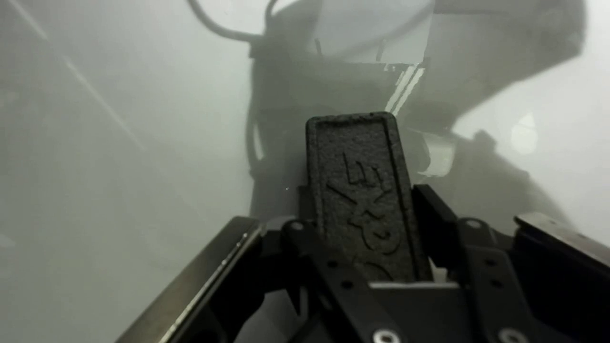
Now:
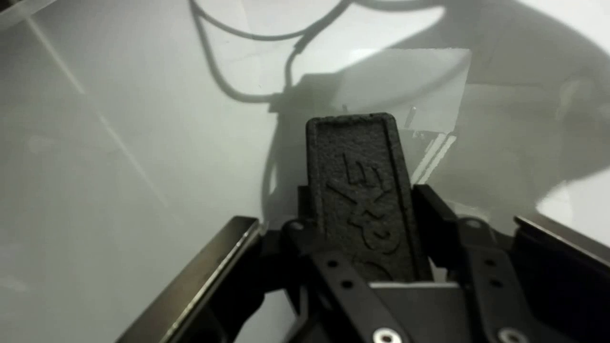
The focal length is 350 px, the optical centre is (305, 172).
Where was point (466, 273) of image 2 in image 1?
on the gripper
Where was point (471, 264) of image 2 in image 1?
on the gripper
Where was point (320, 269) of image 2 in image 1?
on the gripper
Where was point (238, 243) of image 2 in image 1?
on the gripper
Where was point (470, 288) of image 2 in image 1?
on the gripper
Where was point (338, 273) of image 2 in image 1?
on the gripper
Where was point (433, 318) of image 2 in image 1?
on the gripper
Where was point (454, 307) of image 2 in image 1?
on the gripper
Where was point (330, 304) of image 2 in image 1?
on the gripper
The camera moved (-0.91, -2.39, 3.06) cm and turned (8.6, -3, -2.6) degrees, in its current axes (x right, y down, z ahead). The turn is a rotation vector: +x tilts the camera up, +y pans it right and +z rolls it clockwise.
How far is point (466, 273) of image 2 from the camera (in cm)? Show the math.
Match in image 1: it moves with the camera, so can't triangulate
Depth ~ 9.4 cm
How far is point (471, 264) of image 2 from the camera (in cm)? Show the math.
Match in image 1: it moves with the camera, so can't triangulate
Depth ~ 9.5 cm
